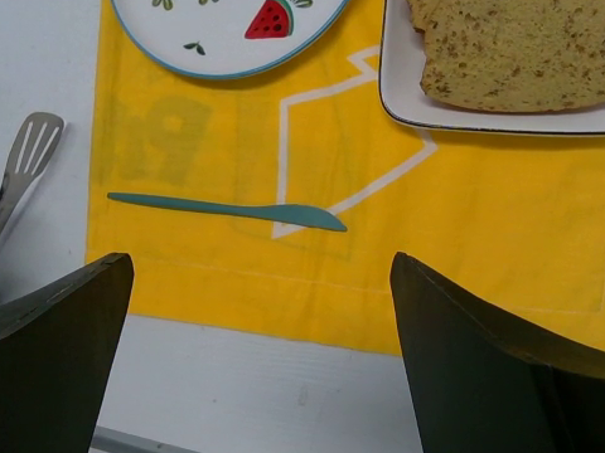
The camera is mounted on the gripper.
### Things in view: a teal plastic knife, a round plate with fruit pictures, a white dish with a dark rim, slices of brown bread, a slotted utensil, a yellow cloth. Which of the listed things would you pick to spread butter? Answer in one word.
Knife

### What is the true 3D distance from the tray @ <508, 118> to pixel <172, 160>, in cm?
Roughly 23.5cm

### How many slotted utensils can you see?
There is one slotted utensil, at the left side.

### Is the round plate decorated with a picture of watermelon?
Yes, there is a red watermelon slice painted on the plate.

### How far is the tray @ <508, 118> from where the picture was taken, in cm?
Roughly 29.4cm

